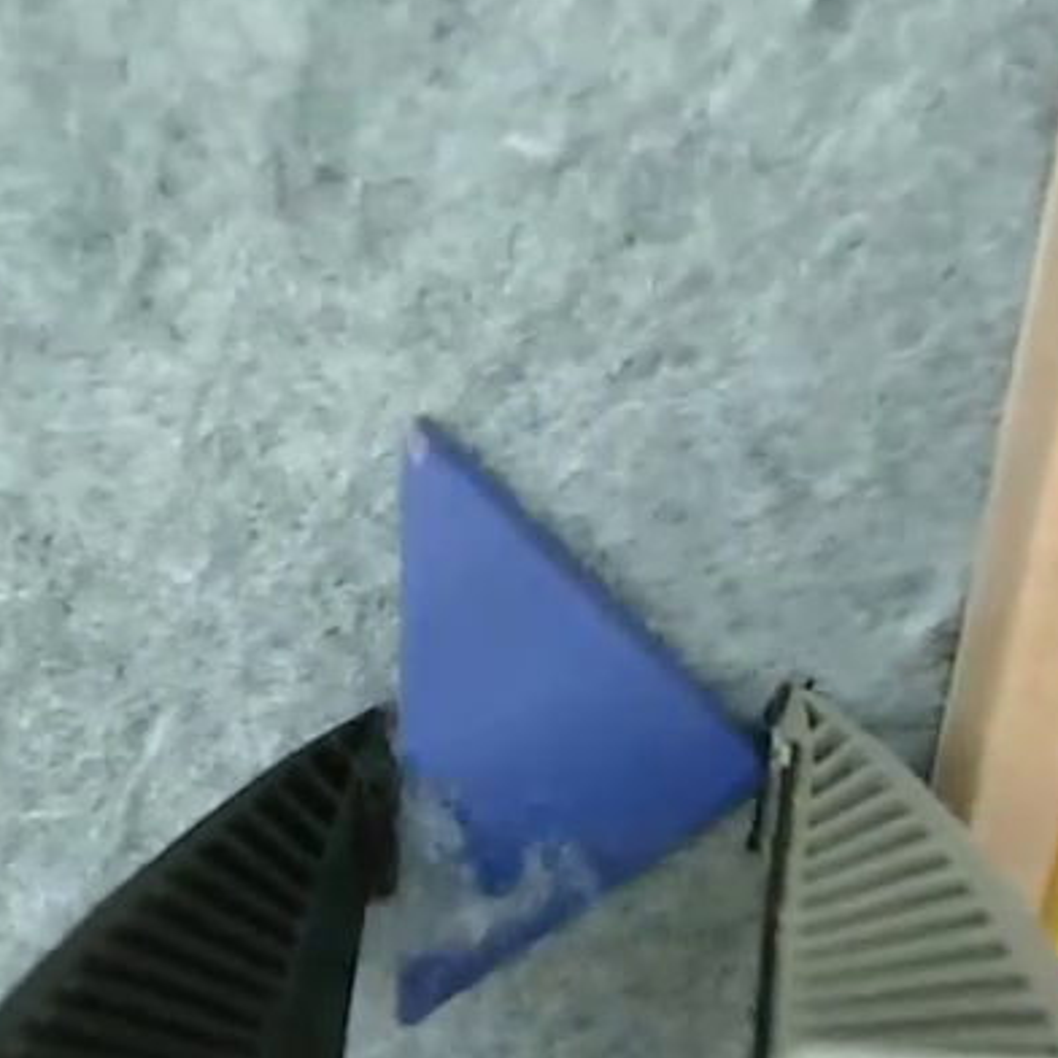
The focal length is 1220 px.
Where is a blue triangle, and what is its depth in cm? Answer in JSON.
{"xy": [568, 757], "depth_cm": 11.5}
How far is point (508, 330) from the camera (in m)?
0.100
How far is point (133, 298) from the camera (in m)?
0.097
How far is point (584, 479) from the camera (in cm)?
10.7
